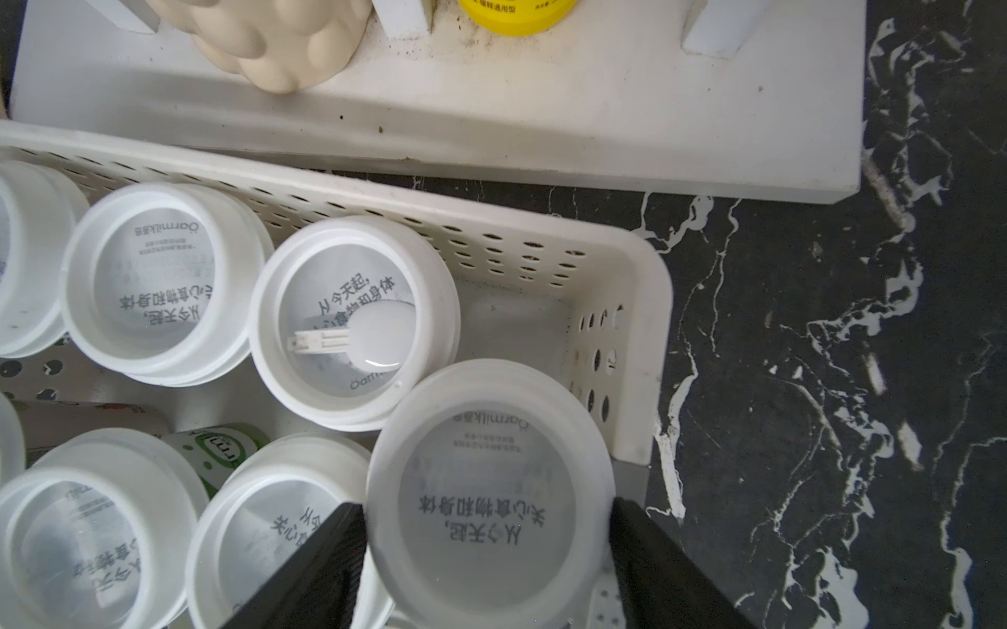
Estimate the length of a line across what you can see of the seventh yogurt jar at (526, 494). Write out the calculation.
True size ≈ 5.9 cm
Edges: (365, 494), (615, 494)
Size in pixels = 615 − 365 = 250 px
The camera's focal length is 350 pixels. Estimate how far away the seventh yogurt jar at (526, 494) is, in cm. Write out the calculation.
Distance from the camera = focal length × true size ÷ size in pixels = 350 × 5.9 ÷ 250 = 8.3 cm
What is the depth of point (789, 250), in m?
0.18
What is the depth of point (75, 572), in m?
0.13
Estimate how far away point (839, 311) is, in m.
0.18
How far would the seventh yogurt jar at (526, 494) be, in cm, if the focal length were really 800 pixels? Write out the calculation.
Distance from the camera = focal length × true size ÷ size in pixels = 800 × 5.9 ÷ 250 = 18.9 cm
